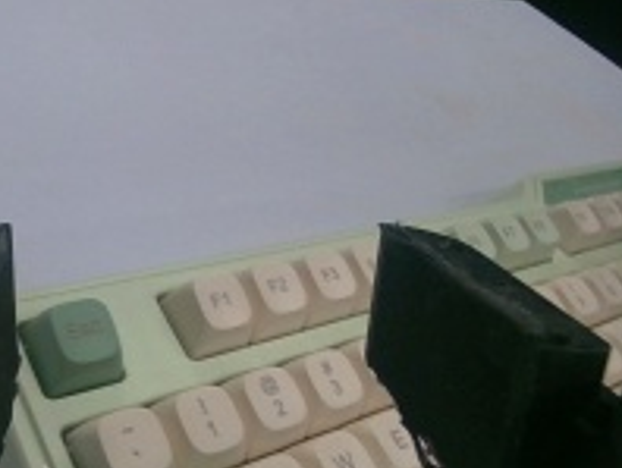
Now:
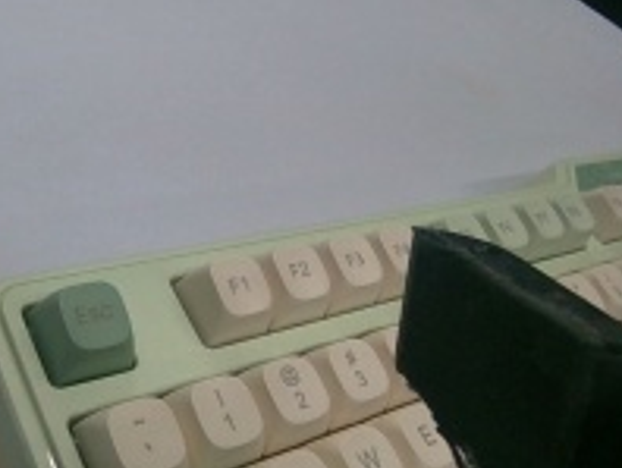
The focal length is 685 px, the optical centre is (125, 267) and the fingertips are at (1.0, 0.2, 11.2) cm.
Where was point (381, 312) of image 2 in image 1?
[355, 324]
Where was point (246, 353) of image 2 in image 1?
[228, 364]
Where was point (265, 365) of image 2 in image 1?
[246, 375]
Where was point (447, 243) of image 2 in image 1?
[411, 239]
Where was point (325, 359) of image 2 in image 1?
[302, 369]
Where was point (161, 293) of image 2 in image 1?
[148, 309]
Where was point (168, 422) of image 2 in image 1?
[154, 430]
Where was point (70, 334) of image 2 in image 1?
[62, 349]
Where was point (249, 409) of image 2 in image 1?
[231, 417]
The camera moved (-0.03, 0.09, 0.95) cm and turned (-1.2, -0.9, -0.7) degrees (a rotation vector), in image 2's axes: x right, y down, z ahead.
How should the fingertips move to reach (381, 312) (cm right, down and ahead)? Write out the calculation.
Match in image 1: (355, 324)
Lens distortion: small
Without the rotation = (355, 324) rotated by (1.2, 0.9, 0.7) degrees = (366, 313)
Parallax in x = 366 - 381 = -15 px
Pixels from centre = 366 - 125 = 241 px
Depth = (focal length * move right - pixels from centre * move ahead) / parallax = (685 * (-0.03) - 241 * 0.95) / (-15) = (-20.55 - 228.95) / (-15) = -249.5 / (-15) = 16.6 cm
Right of the camera = (x - centre x) * depth / focal length = (381 - 125) * 16.6 / 685 = 6.2 cm
Down from the camera = (y - centre y) * depth / focal length = (312 - 267) * 16.6 / 685 = 1.1 cm
From the fingertips = (right, down, depth) - fingertips = (6.2, 1.1, 16.6) - (1.0, 0.2, 11.2) = (5.2, 0.9, 5.4) cm
If I closed now, would that point be between the fingertips? no
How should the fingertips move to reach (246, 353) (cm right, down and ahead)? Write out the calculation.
Match in image 1: (228, 364)
Lens distortion: small
Without the rotation = (228, 364) rotated by (1.2, 0.9, 0.7) degrees = (238, 351)
Parallax in x = 238 - 246 = -8 px, too small to triangulate
Estimated depth ~ 15.6 cm
Right of the camera = (x - centre x) * depth / focal length = (246 - 125) * 15.6 / 685 = 2.8 cm
Down from the camera = (y - centre y) * depth / focal length = (353 - 267) * 15.6 / 685 = 2.0 cm
From the fingertips = (right, down, depth) - fingertips = (2.8, 2.0, 15.6) - (1.0, 0.2, 11.2) = (1.8, 1.8, 4.4) cm
If I closed now, would that point be between the fingertips? no
